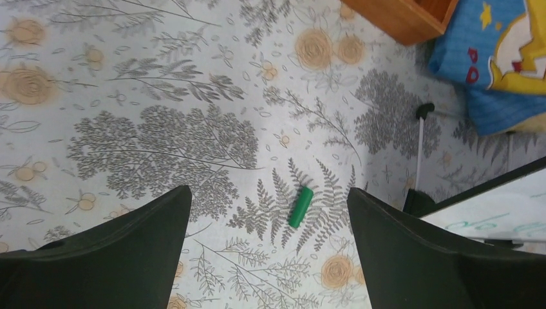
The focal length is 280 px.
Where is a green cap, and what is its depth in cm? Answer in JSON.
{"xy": [304, 201], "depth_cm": 27.6}
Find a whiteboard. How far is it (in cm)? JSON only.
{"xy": [503, 214], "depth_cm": 24.3}
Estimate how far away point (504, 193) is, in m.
0.196
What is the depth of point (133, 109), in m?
0.231
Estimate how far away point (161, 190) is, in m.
0.244
